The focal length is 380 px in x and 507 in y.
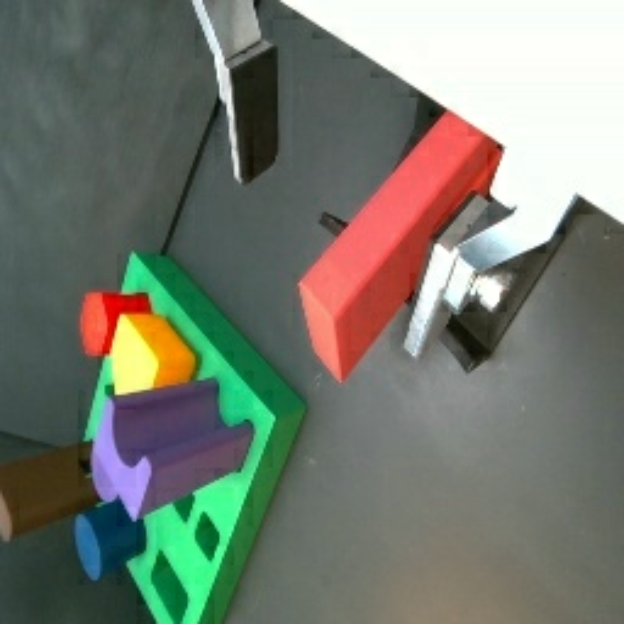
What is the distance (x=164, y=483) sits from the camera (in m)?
0.254

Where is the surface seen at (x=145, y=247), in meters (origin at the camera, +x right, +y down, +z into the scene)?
(-0.190, -0.060, 0.452)

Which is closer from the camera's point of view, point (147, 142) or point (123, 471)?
point (123, 471)

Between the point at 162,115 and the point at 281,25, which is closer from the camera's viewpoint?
the point at 281,25

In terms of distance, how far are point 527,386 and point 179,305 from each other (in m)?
0.303

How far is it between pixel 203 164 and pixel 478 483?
35.9 cm

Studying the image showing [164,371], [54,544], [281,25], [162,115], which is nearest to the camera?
[164,371]

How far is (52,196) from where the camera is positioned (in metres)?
0.416

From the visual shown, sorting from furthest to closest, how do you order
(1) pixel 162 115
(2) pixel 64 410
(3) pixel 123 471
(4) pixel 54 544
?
(2) pixel 64 410 → (4) pixel 54 544 → (1) pixel 162 115 → (3) pixel 123 471

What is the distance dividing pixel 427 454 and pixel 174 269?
0.307 m

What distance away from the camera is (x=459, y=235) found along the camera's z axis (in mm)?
107

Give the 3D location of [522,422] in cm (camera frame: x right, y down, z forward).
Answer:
(15.0, 5.6, 26.0)

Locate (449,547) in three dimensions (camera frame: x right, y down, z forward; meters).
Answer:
(0.109, 0.131, 0.285)

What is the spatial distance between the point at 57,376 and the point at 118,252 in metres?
0.161

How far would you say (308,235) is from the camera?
0.353 metres

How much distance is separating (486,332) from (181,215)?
0.341m

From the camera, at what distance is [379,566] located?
315 millimetres

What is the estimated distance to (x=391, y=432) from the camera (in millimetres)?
310

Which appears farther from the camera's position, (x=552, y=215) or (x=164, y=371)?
(x=164, y=371)

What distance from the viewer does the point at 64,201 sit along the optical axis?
42.0cm

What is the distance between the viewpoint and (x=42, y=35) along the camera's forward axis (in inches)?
14.31

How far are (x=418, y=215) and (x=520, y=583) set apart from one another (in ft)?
0.693

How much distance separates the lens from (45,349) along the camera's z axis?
477 mm
